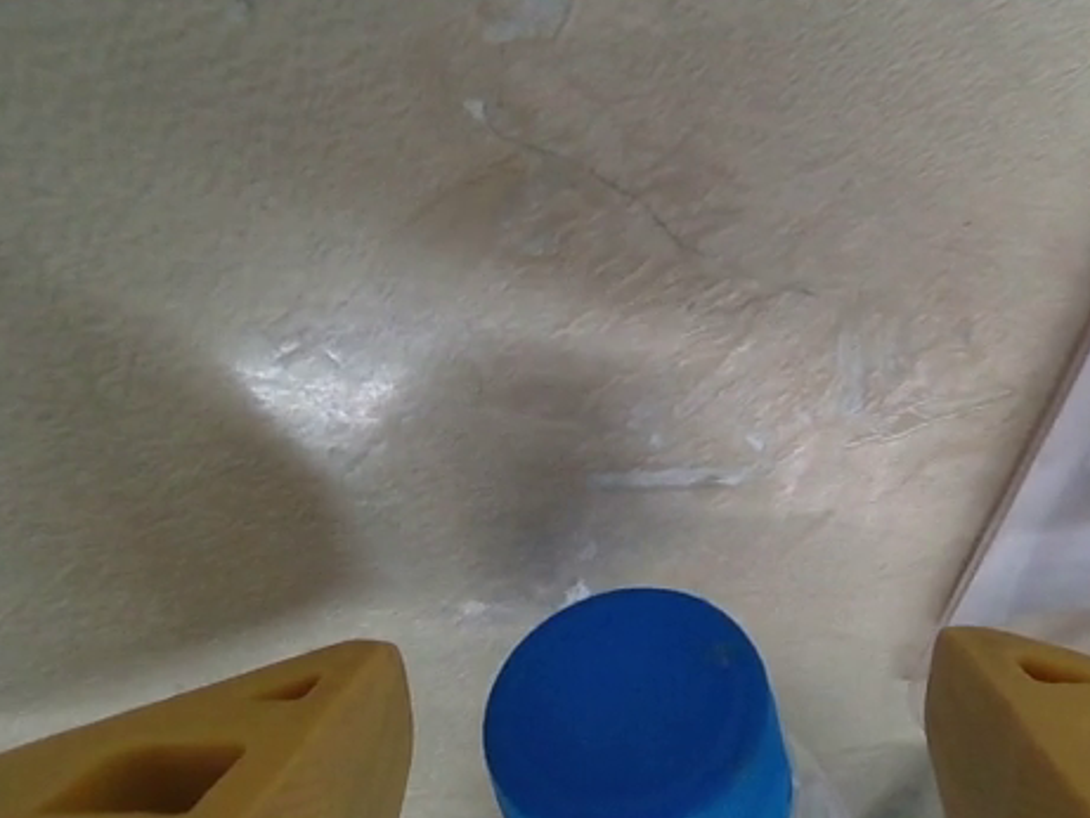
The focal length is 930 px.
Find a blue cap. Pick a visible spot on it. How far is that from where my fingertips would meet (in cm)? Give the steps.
Where the fingertips would meet: at (660, 673), depth ≈ 9.4 cm
Blue cap: at (632, 738), depth ≈ 8.8 cm
Ahead = object depth − fingertip depth = 8.8 − 9.4 = -0.6 cm
Right of the fingertips ≈ -0.3 cm
Down from the fingertips ≈ 0.4 cm
Total distance = √(ahead² + right² + down²) = √((-0.6)² + (-0.3)² + 0.4²) = 0.8 cm
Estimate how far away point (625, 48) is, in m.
0.087
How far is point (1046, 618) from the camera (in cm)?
18.8
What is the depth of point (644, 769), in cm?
8.6
